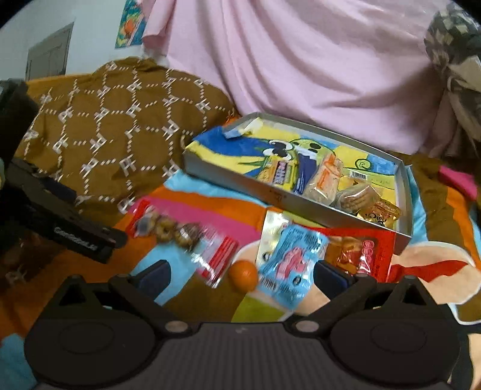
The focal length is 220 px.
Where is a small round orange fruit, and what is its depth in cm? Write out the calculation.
Position in the image: (243, 275)
Edge pixels: (231, 282), (257, 270)
Span in pixels = √((257 - 231)² + (282 - 270)²) = 29 px
Physical span ≈ 3.1 cm
Depth = focal length × physical span / span in pixels = 220 × 3.1 / 29 = 23.5 cm
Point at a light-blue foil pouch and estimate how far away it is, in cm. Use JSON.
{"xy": [290, 265], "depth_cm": 23.5}
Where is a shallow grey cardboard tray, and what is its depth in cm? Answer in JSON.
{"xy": [405, 207], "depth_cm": 27.5}
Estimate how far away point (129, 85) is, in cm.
37.8
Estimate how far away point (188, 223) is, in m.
0.274
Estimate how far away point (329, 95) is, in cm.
44.7
